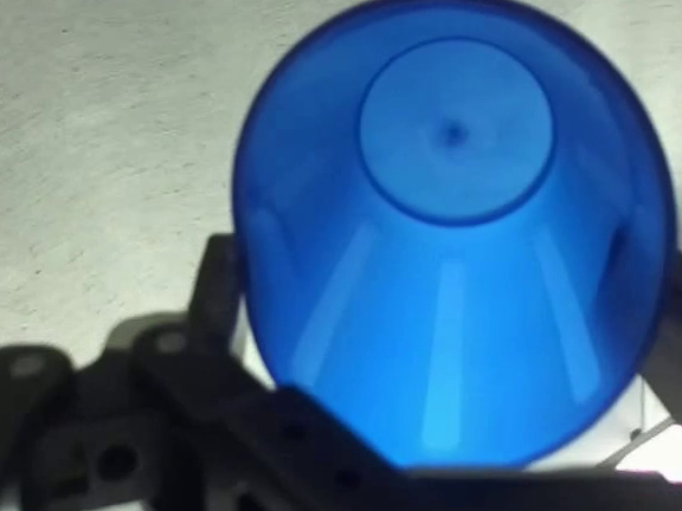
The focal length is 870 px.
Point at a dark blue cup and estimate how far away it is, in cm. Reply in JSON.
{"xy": [454, 240], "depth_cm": 16.2}
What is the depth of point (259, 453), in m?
0.090
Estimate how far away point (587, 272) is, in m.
0.154
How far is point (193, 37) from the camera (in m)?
1.155
